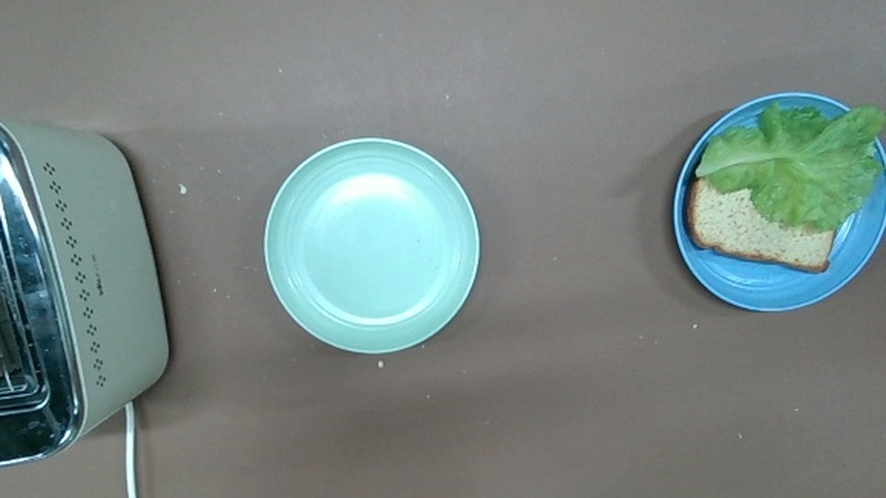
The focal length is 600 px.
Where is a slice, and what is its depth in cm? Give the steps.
Pixel: (727, 224)
Endpoints: (686, 208), (831, 247)
Size in pixels = sqrt((831 - 686)^2 + (247 - 208)^2) = 150 px
Real size ≈ 14.2 cm
Distance = focal length * real size / size in pixels = 600 * 14.2 / 150 = 56.8 cm
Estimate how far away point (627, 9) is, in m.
0.531
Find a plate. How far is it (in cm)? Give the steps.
Pixel: (373, 245)
Endpoints: (372, 138), (372, 353)
Size in pixels = 353 - 138 = 215 px
Real size ≈ 19.9 cm
Distance = focal length * real size / size in pixels = 600 * 19.9 / 215 = 55.5 cm
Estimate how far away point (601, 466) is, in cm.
60.8
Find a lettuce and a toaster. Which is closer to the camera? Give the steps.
Lettuce: pixel (810, 169), depth ≈ 51.9 cm
Toaster: pixel (25, 216), depth ≈ 38.9 cm
Compare the depths: 38.9 < 51.9
Closer to the camera: toaster
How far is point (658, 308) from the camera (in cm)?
57.9
